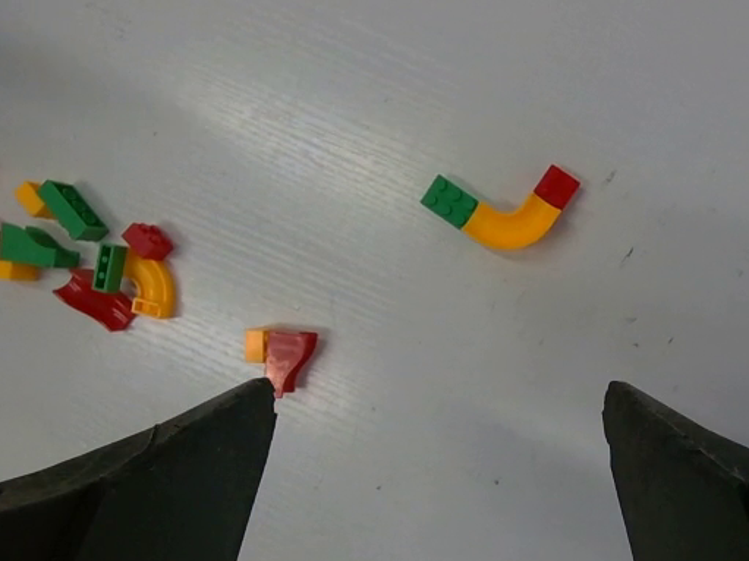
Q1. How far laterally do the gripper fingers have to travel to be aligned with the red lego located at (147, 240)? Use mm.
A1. The side offset from the fingertips to the red lego located at (147, 240) works out to 147 mm to the left.

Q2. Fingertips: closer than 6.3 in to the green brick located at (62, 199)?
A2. No

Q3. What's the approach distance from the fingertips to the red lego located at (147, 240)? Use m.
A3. Along the tool axis, the red lego located at (147, 240) sits beyond the tool tip by 0.126 m.

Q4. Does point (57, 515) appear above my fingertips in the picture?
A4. No.

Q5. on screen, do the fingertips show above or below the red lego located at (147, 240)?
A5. The fingertips appear below the red lego located at (147, 240) in the frame.

